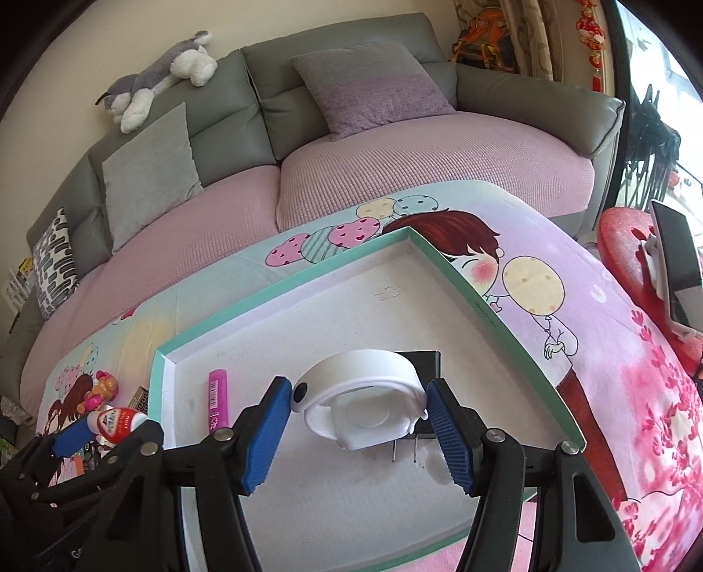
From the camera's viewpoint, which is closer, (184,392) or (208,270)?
(184,392)

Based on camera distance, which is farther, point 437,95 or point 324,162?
point 437,95

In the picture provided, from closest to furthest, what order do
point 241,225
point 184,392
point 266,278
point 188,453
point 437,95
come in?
1. point 188,453
2. point 184,392
3. point 266,278
4. point 241,225
5. point 437,95

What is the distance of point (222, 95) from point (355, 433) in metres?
1.09

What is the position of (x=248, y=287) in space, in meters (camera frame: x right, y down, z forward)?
(-0.128, -0.027, 0.299)

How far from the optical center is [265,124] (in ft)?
2.42

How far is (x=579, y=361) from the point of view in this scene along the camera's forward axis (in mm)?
148

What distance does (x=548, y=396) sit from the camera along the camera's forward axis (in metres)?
0.13

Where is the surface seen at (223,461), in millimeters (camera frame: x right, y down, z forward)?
(-38, 43, 62)

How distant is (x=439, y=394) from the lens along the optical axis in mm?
97

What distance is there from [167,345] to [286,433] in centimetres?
16.4

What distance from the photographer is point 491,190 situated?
12.82 inches

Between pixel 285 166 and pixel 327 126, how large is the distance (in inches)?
8.13

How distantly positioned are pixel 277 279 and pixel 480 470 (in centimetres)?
27.4

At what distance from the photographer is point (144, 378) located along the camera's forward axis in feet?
0.83

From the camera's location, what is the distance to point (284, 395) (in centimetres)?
10.6

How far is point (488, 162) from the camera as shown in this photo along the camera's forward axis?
1.375ft

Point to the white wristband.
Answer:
[365,396]
